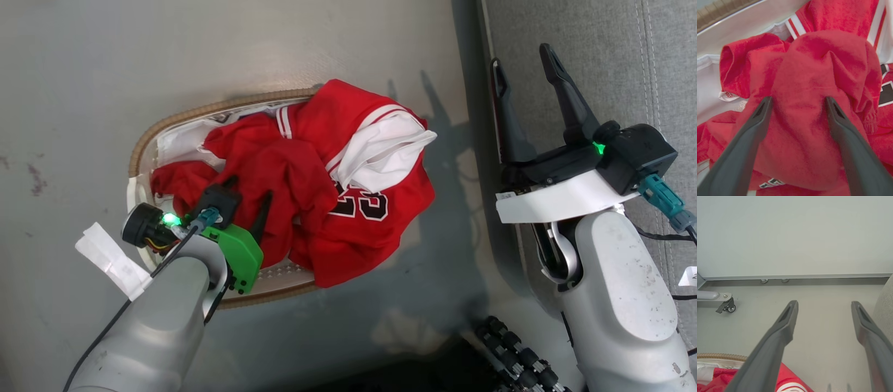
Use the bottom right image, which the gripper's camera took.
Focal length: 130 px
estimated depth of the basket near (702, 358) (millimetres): 341
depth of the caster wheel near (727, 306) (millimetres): 594
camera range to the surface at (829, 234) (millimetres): 430
